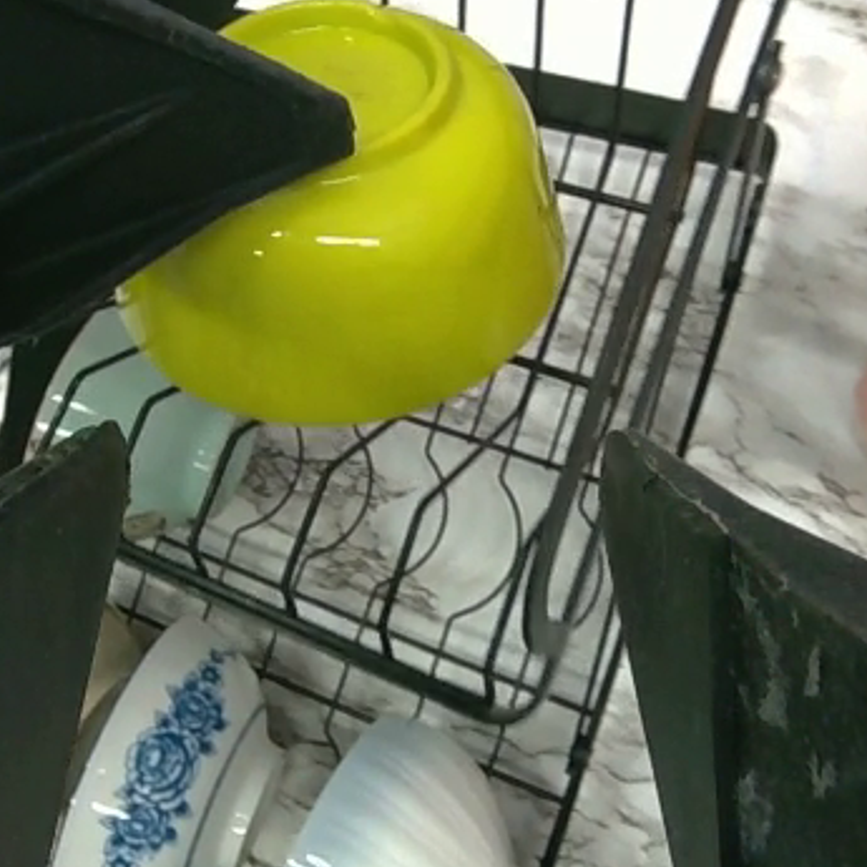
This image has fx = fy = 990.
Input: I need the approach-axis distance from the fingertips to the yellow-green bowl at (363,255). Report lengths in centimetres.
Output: around 5.5 centimetres
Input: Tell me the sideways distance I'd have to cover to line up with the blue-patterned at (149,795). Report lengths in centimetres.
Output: left 7.9 centimetres
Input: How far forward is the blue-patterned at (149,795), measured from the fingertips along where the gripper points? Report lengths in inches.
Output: around 0.5 inches
